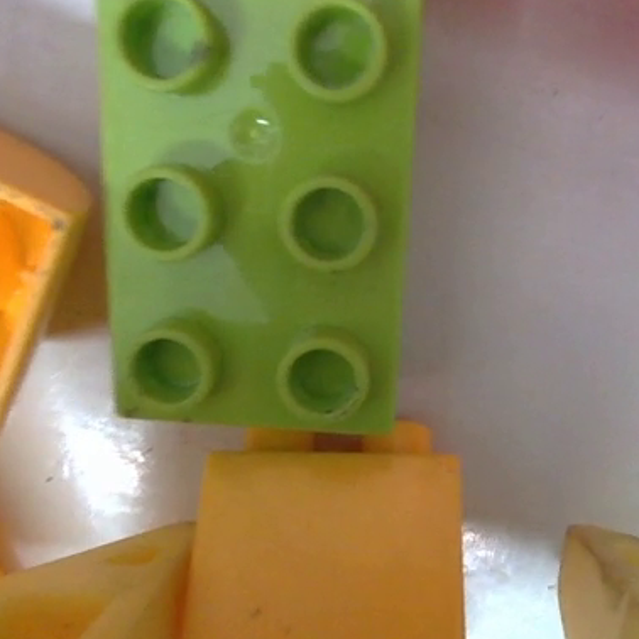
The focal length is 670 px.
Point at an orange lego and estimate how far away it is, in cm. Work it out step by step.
Position in the image: (323, 589)
Edges: (188, 570), (462, 570)
Size in pixels = 462 − 188 = 274 px
Real size ≈ 3.1 cm
Depth = focal length × real size ÷ size in pixels = 670 × 3.1 ÷ 274 = 7.6 cm
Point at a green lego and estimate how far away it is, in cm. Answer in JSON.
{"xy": [259, 169], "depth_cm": 6.9}
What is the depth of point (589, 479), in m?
0.098
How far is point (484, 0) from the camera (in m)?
0.081
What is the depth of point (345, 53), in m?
0.066
